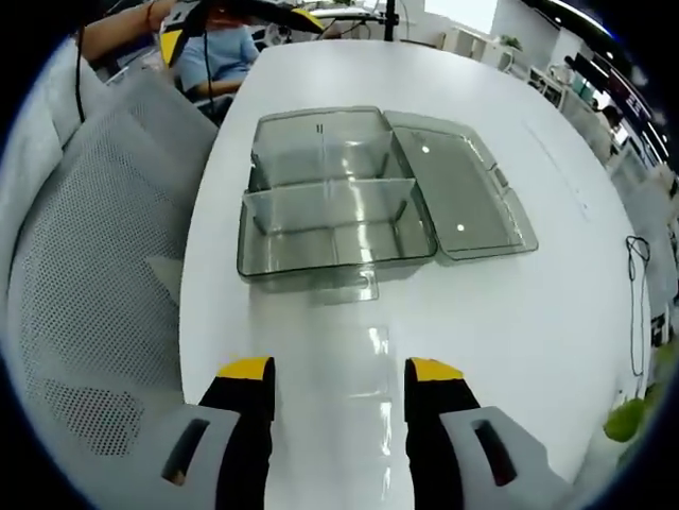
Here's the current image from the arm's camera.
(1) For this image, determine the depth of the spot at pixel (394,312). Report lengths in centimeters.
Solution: 15.2 cm
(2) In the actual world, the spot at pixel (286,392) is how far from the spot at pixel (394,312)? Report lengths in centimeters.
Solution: 9.3 cm
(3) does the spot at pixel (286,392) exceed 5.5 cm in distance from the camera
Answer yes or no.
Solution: yes
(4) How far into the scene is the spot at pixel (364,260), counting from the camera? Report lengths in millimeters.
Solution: 165 mm
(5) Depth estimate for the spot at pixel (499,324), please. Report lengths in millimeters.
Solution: 146 mm
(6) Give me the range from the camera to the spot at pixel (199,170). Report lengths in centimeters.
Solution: 22.8 cm
